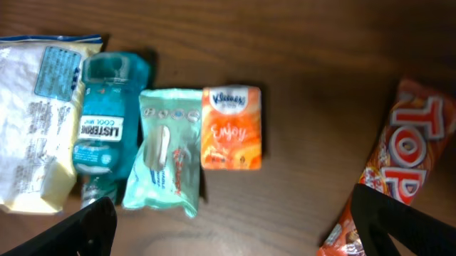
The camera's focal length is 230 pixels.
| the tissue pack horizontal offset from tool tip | Right 0.5 centimeters. |
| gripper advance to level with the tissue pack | 11.4 centimeters. |
